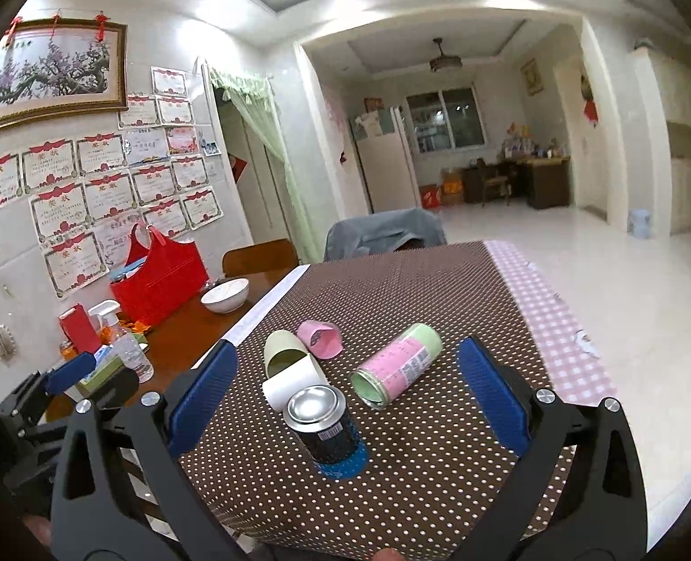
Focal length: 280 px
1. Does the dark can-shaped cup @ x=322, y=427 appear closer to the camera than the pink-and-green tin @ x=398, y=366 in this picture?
Yep.
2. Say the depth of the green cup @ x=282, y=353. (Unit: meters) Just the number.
0.41
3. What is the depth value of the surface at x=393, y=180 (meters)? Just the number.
3.58
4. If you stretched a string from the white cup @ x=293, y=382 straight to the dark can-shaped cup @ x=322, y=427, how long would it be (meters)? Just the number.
0.15
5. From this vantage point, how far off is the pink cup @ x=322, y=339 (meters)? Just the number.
0.48
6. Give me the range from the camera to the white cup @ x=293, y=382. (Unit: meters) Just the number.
0.36
